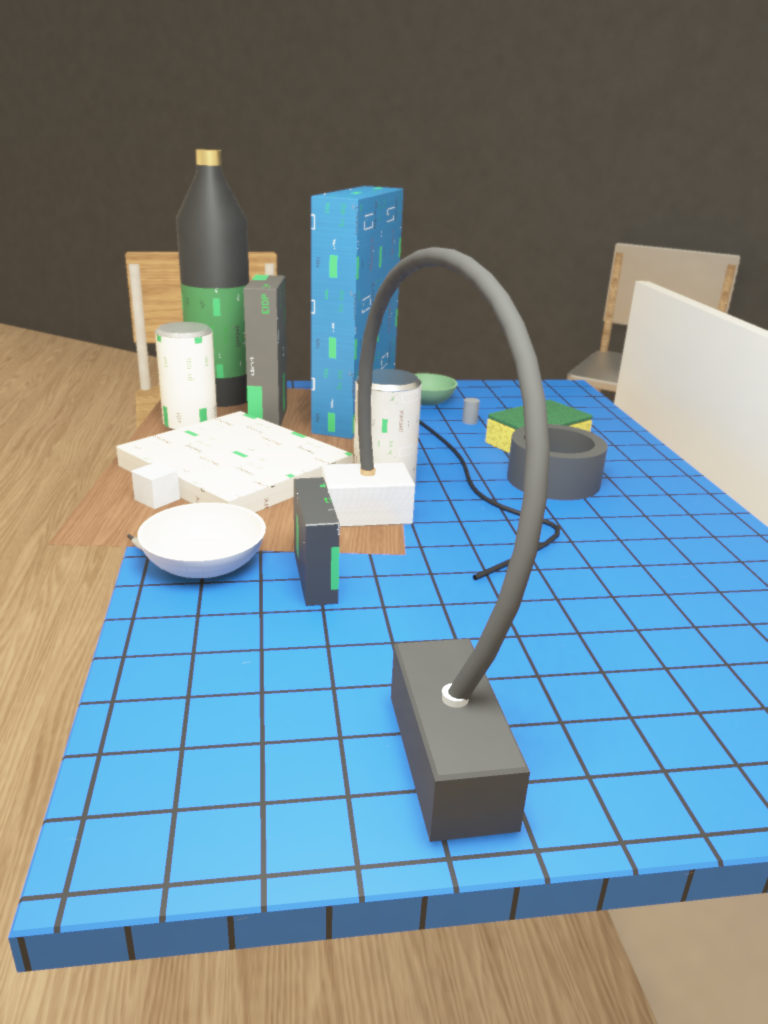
point-to-point distance the block at x=155, y=485–the bottle at x=216, y=272 (inches) = 13.5
the point at x=10, y=367 ↔ the box at x=316, y=541 distance (inches) = 157.1
farther object (the bottle at x=216, y=272 | the block at x=155, y=485) = bottle
relative depth the point at x=331, y=434 wrt the box at x=316, y=541 (inches) = 14.4
depth excess of the point at x=10, y=367 over the point at x=576, y=293 (inches) = 37.0
estimated depth of the point at x=82, y=390 (inches) = 148.1
the point at x=323, y=526 z distance from camera (inches) = 23.6
